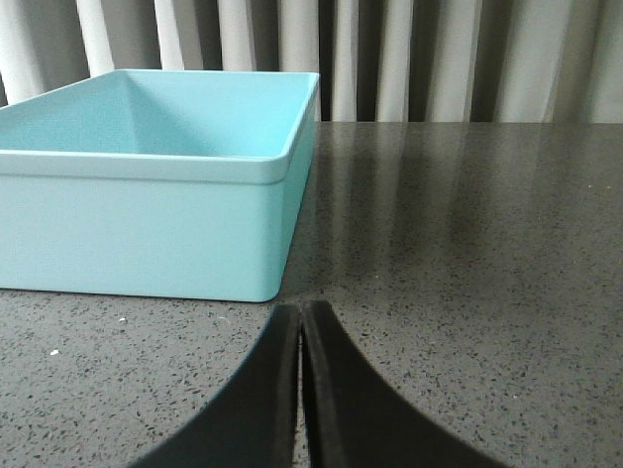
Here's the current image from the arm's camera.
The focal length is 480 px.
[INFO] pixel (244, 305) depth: 12.6in
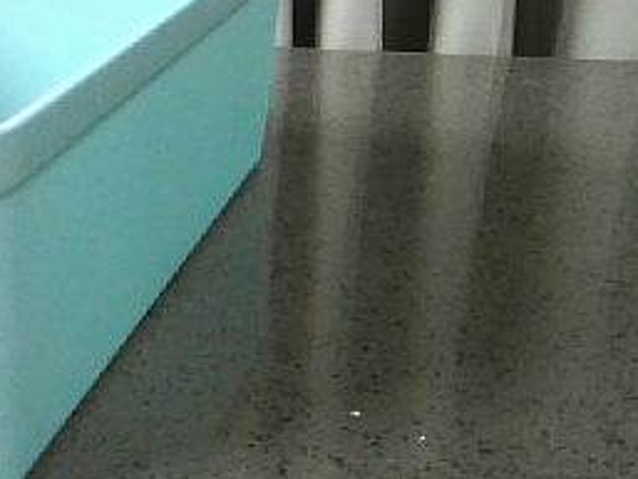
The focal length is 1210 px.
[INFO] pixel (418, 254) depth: 18.5in
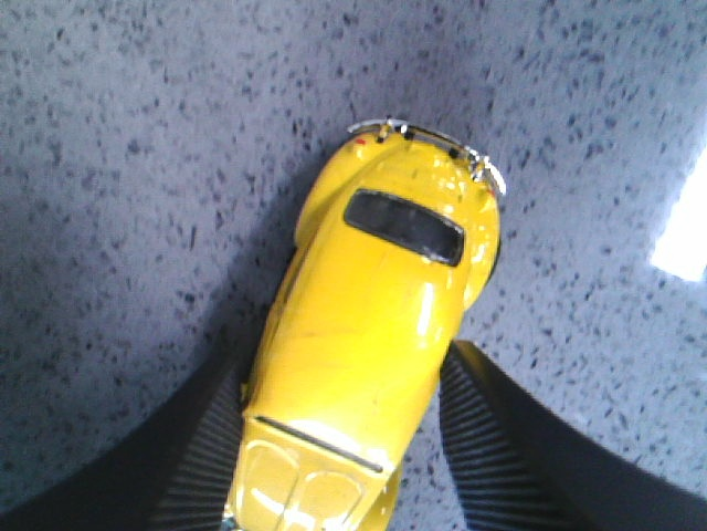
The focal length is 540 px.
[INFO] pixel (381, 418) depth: 4.2in
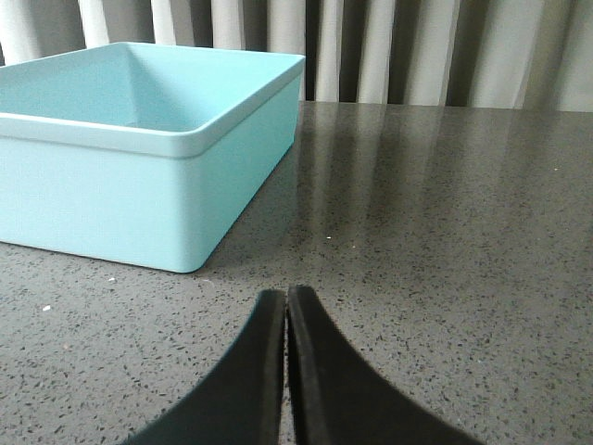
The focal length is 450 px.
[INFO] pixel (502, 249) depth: 13.6in
